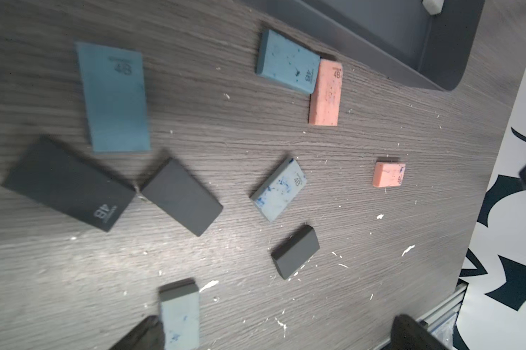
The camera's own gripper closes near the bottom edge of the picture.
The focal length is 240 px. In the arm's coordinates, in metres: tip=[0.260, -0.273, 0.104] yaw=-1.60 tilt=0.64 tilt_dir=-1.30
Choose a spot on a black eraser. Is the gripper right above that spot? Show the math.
Black eraser: pixel (51, 176)
Spot straight below the gripper: (198, 241)
Gap right in the picture ~ -0.066 m
Gap up in the picture ~ 0.053 m
Picture right, in the arm's axes = (cos(yaw), sin(yaw)) = (cos(-1.60), sin(-1.60)) = (-0.029, -1.000)
Picture up, in the arm's axes = (-sin(yaw), cos(yaw)) = (1.000, -0.029)
Move = gap right * picture right + gap up * picture up = -0.066 * (-0.029, -1.000) + 0.053 * (1.000, -0.029) = (0.055, 0.064) m
Target = tip + move = (0.260, -0.273) + (0.055, 0.064) = (0.315, -0.209) m
Length of the move = sqrt(0.055**2 + 0.064**2) = 0.084 m
Lined up (within 0.02 m)? 0.084 >= 0.02, so no
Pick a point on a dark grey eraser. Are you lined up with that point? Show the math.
Dark grey eraser: pixel (296, 251)
Spot straight below the gripper: (198, 241)
Gap right in the picture ~ 0.081 m
Gap up in the picture ~ -0.029 m
Picture right, in the arm's axes = (cos(yaw), sin(yaw)) = (cos(-1.60), sin(-1.60)) = (-0.029, -1.000)
Picture up, in the arm's axes = (-sin(yaw), cos(yaw)) = (1.000, -0.029)
Move = gap right * picture right + gap up * picture up = 0.081 * (-0.029, -1.000) + (-0.029) * (1.000, -0.029) = (-0.031, -0.080) m
Target = tip + move = (0.260, -0.273) + (-0.031, -0.080) = (0.229, -0.353) m
Length of the move = sqrt((-0.031)**2 + (-0.080)**2) = 0.086 m
Lined up (within 0.02 m)? 0.086 >= 0.02, so no
